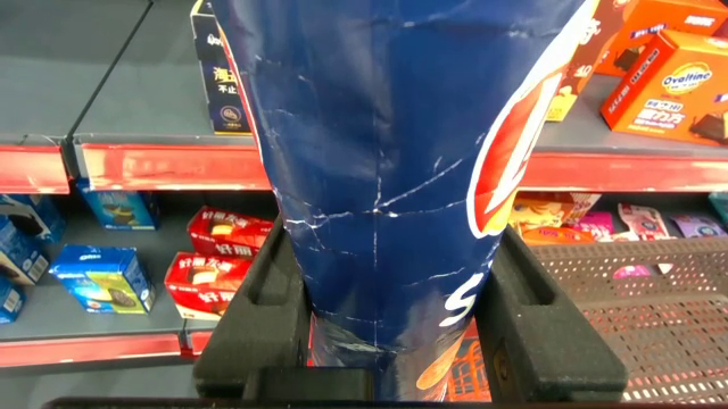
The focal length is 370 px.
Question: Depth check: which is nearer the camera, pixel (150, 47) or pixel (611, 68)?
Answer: pixel (150, 47)

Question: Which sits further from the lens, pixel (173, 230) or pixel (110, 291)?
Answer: pixel (173, 230)

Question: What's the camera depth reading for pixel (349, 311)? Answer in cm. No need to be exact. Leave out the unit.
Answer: 8

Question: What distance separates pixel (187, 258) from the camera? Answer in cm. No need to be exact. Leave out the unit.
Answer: 61

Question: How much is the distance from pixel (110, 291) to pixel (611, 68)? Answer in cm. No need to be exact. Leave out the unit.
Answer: 79

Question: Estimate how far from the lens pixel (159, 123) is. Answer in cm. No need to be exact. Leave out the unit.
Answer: 30

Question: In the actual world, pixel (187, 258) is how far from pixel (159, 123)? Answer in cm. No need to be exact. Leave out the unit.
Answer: 36

